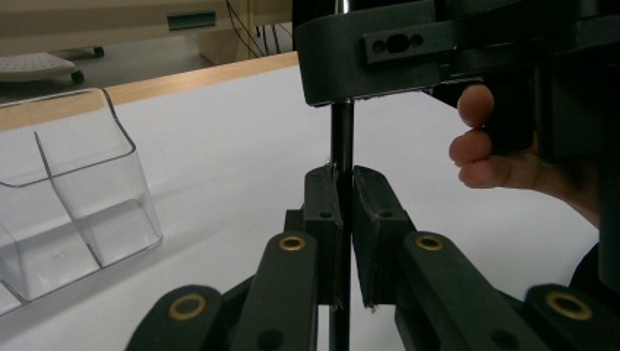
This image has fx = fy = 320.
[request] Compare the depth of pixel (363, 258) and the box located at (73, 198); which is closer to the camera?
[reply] Pixel (363, 258)
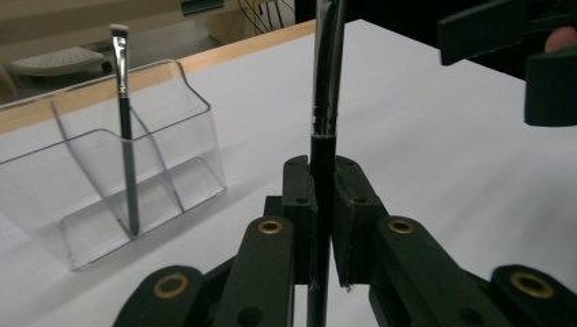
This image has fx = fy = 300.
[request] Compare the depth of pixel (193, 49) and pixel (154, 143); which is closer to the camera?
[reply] Pixel (154, 143)
